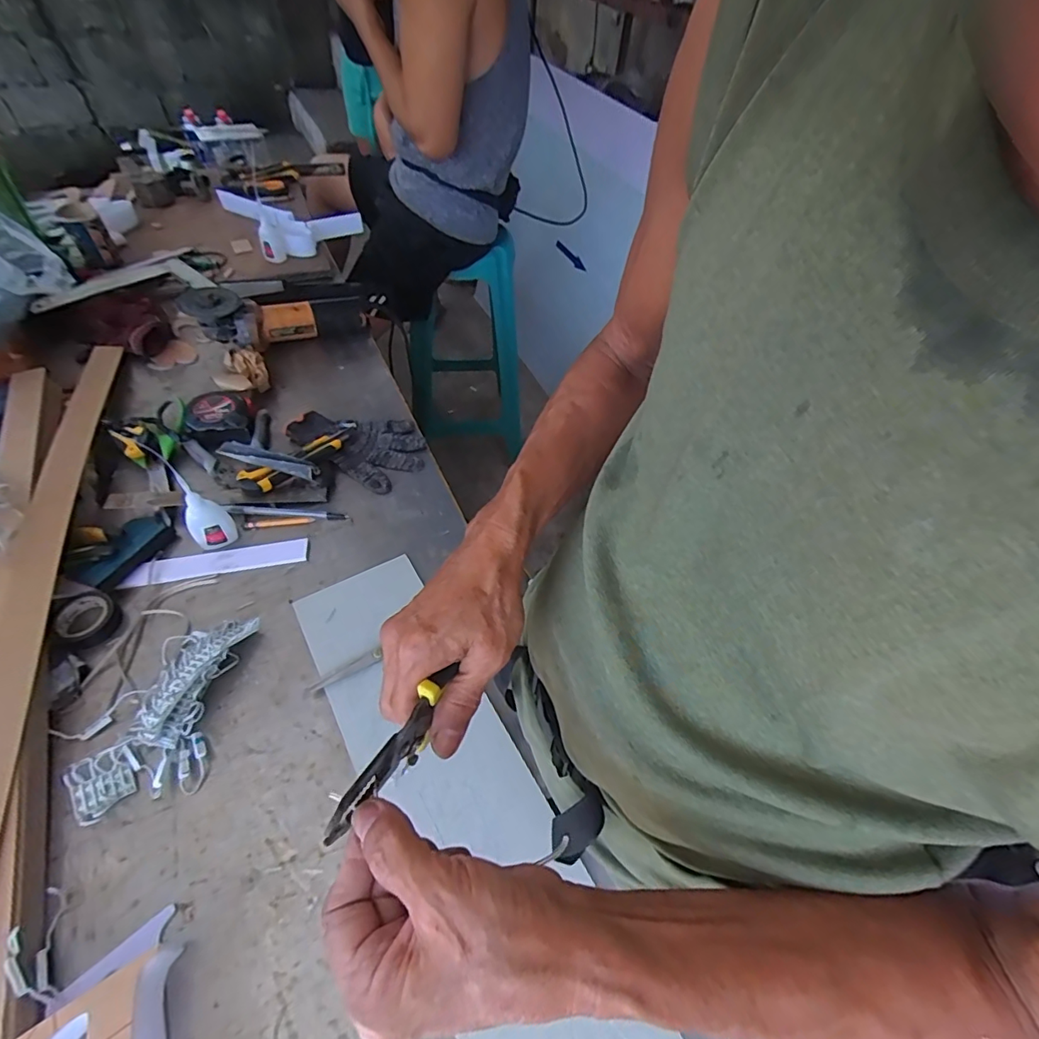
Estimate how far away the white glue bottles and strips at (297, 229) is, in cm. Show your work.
Edges: (220, 204), (363, 229)
Real span across the view ~ 32.1 cm
Apparent span = sqrt((363 - 220)**2 + (229 - 204)**2) = 145 px
Focal length ~ 500 px
Distance from the camera = focal length * real span / apparent span = 500 * 32.1 / 145 = 110.7 cm
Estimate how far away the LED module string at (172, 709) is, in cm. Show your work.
Edges: (257, 617), (96, 823)
Real span across the view ~ 24.8 cm
Apparent span = sqrt((257 - 96)**2 + (823 - 617)**2) = 261 px
Distance from the camera = focal length * real span / apparent span = 500 * 24.8 / 261 = 47.5 cm
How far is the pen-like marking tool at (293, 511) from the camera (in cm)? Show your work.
Edges: (225, 508), (344, 514)
Real span across the view ~ 15.2 cm
Apparent span = sqrt((344 - 225)**2 + (514 - 508)**2) = 119 px
Distance from the camera = focal length * real span / apparent span = 500 * 15.2 / 119 = 63.9 cm
